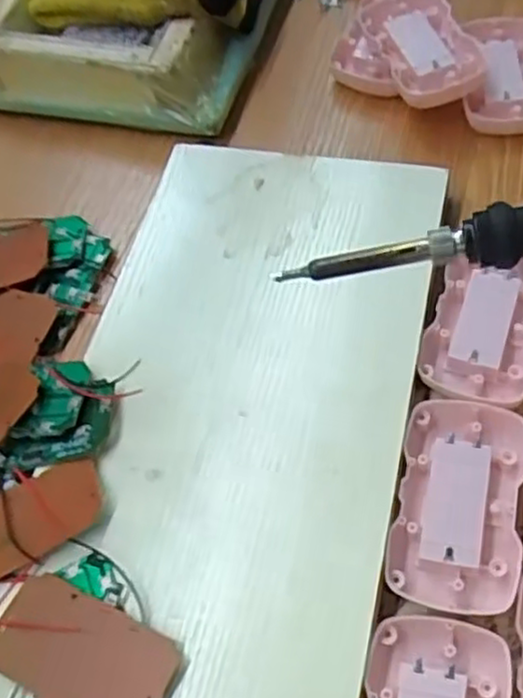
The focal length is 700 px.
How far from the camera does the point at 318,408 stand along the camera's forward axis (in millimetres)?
320

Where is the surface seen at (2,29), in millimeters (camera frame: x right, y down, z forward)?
(-151, -193, 448)

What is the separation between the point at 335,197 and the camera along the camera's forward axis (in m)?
0.374

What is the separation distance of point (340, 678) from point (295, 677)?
0.017 metres

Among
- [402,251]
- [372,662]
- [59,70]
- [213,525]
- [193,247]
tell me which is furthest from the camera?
[59,70]

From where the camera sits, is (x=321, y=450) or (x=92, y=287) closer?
(x=321, y=450)

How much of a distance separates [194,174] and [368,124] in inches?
4.72

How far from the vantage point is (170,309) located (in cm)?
36.0

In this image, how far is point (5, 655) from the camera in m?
0.296

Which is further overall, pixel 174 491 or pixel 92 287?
pixel 92 287

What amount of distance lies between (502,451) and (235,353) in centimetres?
13.4

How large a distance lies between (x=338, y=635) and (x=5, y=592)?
0.449 feet

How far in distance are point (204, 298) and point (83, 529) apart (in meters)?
0.121

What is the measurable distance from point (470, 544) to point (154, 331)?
0.589 ft

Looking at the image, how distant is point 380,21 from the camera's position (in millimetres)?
419

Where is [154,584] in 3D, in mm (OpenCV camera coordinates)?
(-41, 95, 299)

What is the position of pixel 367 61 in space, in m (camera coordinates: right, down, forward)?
(0.069, -0.182, 0.430)

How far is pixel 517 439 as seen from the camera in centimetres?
30.0

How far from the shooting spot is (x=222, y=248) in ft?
1.227

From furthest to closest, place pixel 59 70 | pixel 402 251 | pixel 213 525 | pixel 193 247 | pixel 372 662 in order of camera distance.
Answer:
1. pixel 59 70
2. pixel 193 247
3. pixel 213 525
4. pixel 372 662
5. pixel 402 251

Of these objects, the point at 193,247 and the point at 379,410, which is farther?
the point at 193,247

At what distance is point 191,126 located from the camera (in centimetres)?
43.0

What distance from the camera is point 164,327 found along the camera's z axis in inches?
13.95
